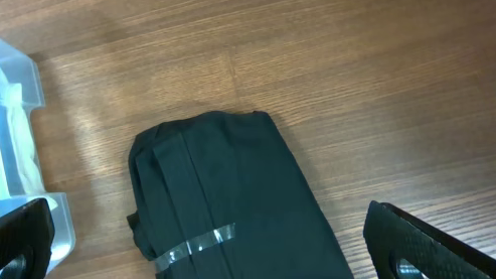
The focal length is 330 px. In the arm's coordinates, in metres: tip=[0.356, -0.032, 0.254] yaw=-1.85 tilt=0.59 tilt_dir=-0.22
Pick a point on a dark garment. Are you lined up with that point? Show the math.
Dark garment: pixel (215, 173)
Where the gripper would land: (225, 169)
Offset right in the picture ≈ -0.009 m
Offset up in the picture ≈ -0.004 m
Picture right, in the arm's axes = (cos(yaw), sin(yaw)) = (cos(-1.85), sin(-1.85)) = (-0.276, -0.961)
Picture up, in the arm's axes = (-sin(yaw), cos(yaw)) = (0.961, -0.276)
Move = offset right × picture right + offset up × picture up = -0.009 × (-0.276, -0.961) + (-0.004) × (0.961, -0.276) = (-0.001, 0.010) m
New position = tip + move = (0.356, -0.032) + (-0.001, 0.010) = (0.355, -0.022) m
Length of the move = √((-0.001)² + 0.010²) = 0.010 m
Lined up (within 0.02 m)? 0.010 < 0.02, so yes
